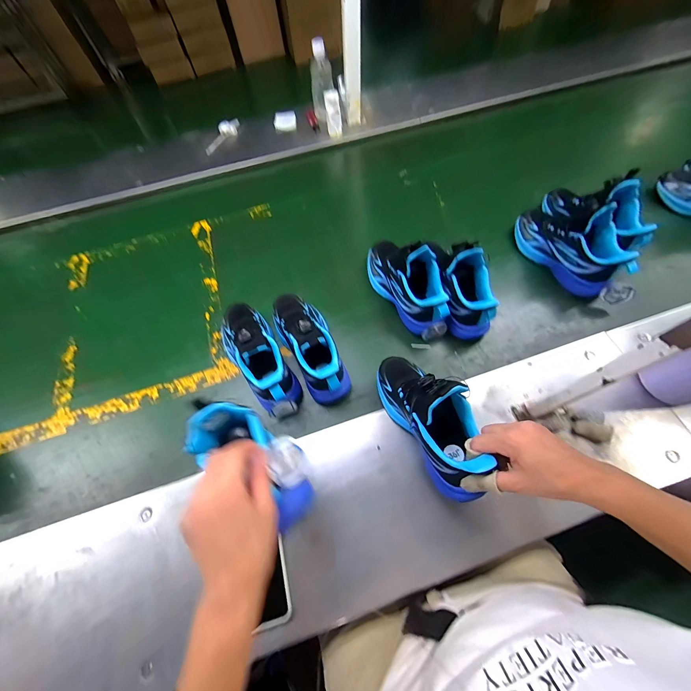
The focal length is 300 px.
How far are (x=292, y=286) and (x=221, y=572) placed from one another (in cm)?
54.9

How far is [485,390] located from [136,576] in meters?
0.59

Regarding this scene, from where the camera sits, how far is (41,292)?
68.8 cm

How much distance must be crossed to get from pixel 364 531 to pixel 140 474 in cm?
37.7

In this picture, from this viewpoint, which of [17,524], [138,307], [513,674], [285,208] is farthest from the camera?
[285,208]

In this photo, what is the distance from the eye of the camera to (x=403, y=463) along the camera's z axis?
0.46 meters

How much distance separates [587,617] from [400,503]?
0.777 ft

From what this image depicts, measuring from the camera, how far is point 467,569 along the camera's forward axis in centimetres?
42.5

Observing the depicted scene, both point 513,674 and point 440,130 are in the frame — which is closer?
point 513,674

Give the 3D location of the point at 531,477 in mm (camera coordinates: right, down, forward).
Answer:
(188, 134, 301)

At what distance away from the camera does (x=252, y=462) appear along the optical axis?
284 millimetres

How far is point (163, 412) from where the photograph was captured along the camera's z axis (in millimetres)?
538

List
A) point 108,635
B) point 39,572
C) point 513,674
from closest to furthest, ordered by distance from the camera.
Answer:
1. point 513,674
2. point 108,635
3. point 39,572

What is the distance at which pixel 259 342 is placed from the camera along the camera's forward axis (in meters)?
0.48

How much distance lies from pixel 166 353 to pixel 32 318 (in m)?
0.34

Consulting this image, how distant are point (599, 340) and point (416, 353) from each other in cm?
32.7

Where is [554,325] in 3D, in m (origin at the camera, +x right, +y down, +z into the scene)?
(0.408, -0.039, 0.577)

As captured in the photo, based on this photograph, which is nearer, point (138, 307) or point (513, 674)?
point (513, 674)

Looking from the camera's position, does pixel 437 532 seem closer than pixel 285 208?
Yes

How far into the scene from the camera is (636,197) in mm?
568

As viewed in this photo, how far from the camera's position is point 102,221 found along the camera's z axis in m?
0.81

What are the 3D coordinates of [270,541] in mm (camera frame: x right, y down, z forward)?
(-63, 165, 249)

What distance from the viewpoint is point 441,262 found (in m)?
0.62
